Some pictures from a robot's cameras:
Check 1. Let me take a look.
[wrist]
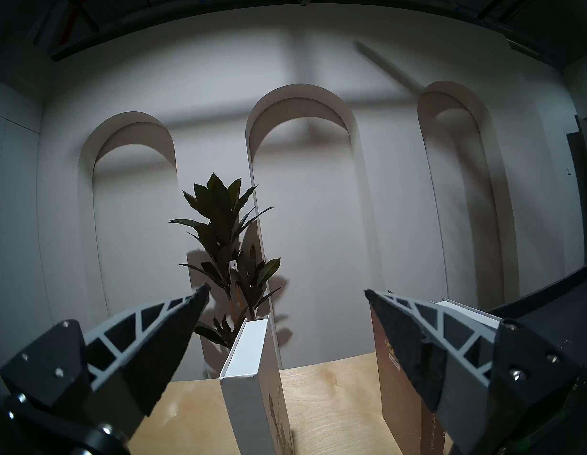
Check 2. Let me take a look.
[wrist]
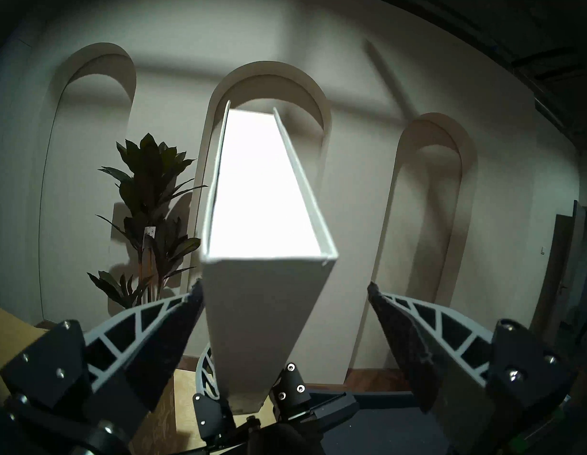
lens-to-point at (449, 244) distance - 1.92 meters
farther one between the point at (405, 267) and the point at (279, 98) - the point at (405, 267)
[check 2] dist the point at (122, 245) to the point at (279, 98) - 1.45 meters
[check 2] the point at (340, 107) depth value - 1.49 meters
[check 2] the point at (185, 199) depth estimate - 1.41 meters
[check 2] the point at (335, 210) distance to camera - 1.56 meters
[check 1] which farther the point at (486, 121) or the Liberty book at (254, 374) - the point at (486, 121)
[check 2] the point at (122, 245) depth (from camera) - 1.38 meters
